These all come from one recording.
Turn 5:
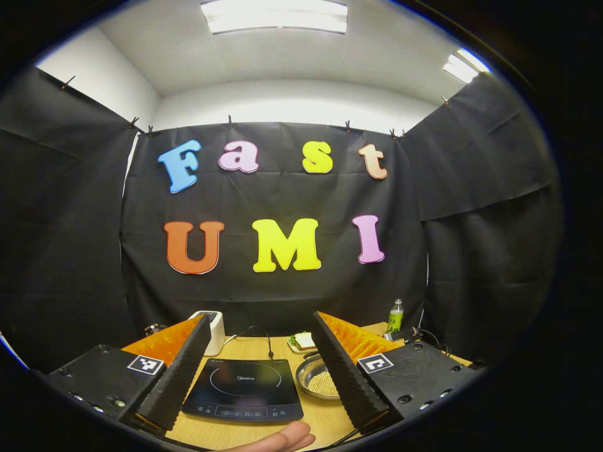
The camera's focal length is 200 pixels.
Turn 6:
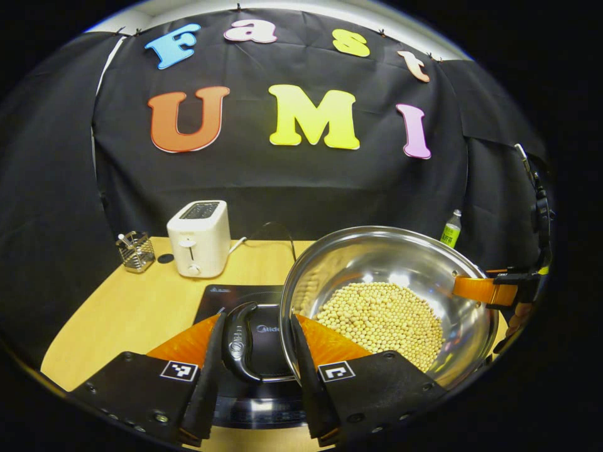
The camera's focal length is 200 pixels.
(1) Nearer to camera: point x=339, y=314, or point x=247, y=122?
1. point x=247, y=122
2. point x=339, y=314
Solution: 2. point x=339, y=314
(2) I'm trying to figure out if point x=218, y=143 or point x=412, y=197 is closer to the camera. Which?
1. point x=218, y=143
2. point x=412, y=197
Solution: 1. point x=218, y=143
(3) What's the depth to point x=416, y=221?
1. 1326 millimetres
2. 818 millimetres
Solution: 2. 818 millimetres
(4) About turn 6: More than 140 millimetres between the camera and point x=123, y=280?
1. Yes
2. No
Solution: 1. Yes
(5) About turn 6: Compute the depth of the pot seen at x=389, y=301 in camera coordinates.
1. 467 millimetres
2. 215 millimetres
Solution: 2. 215 millimetres
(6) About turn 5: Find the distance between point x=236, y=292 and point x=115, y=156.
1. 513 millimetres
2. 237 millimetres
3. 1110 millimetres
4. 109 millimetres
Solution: 3. 1110 millimetres
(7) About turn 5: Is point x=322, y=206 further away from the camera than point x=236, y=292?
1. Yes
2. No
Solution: 1. Yes
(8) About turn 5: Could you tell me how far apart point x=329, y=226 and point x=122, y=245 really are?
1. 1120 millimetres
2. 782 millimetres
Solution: 1. 1120 millimetres
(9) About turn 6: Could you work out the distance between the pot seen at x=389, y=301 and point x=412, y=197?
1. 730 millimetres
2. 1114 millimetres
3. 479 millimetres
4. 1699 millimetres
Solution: 1. 730 millimetres
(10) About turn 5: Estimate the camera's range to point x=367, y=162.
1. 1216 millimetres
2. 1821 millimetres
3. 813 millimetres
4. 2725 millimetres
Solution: 1. 1216 millimetres
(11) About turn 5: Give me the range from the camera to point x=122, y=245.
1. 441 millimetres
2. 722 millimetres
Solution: 2. 722 millimetres
